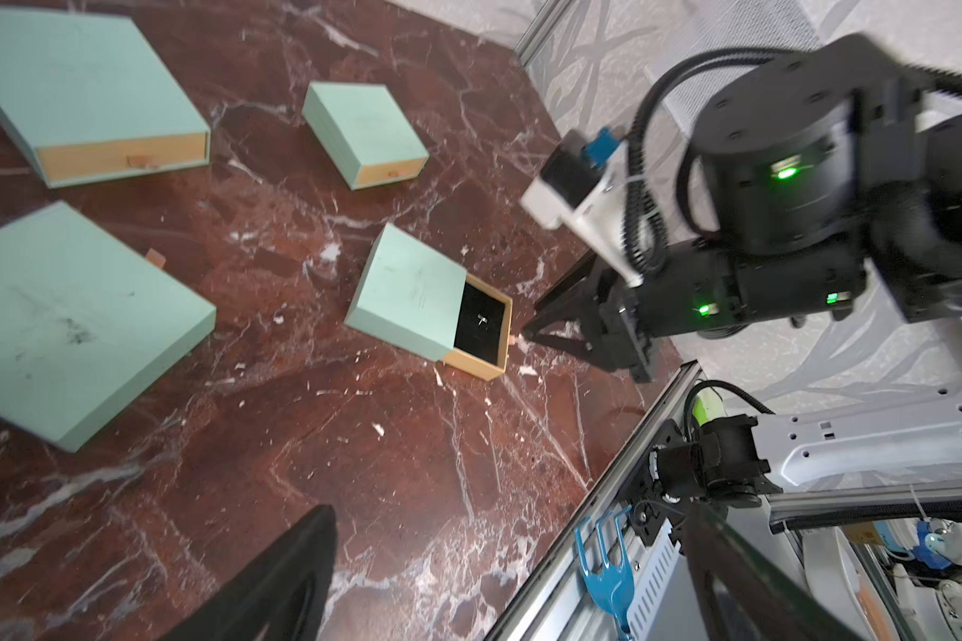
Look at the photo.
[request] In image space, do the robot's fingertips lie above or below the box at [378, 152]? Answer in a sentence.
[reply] In the 2D image, the robot's fingertips are below the box at [378, 152].
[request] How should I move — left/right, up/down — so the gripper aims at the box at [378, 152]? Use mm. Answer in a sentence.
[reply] The alignment correction needed for the box at [378, 152] in the gripper's own frame is 134mm to the left and 65mm up.
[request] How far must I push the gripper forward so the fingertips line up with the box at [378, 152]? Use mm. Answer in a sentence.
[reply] The forward offset of the box at [378, 152] from the gripper's fingertips along the approach axis is 339mm.
